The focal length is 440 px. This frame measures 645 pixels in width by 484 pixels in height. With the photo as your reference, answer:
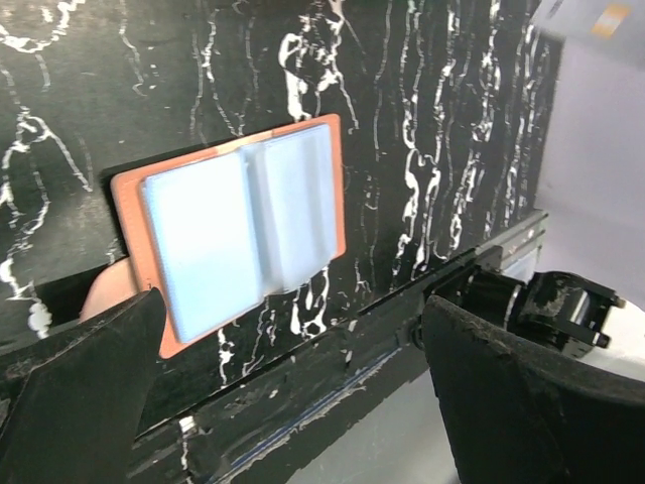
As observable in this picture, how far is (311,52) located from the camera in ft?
0.88

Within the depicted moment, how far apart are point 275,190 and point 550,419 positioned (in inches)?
8.14

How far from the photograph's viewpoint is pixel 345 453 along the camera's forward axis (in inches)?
16.94

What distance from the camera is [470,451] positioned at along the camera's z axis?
0.353ft

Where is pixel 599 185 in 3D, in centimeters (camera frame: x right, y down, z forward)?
(41.5, -8.5, 67.5)

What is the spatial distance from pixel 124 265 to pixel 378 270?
23.7 cm

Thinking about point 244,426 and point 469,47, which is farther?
point 469,47

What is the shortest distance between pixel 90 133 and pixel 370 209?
22.6 centimetres

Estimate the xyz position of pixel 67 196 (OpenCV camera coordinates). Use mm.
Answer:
(-111, -20, 181)

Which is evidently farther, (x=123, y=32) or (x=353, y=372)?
(x=353, y=372)

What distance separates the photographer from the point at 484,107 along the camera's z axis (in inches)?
18.81

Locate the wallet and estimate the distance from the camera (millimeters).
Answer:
(208, 242), 232 millimeters

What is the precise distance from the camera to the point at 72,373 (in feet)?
0.28

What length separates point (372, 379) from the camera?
1.420 feet

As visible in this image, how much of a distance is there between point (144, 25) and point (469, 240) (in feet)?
1.44

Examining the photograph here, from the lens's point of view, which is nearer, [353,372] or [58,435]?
[58,435]

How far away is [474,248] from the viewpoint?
557mm

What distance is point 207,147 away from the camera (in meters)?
0.23
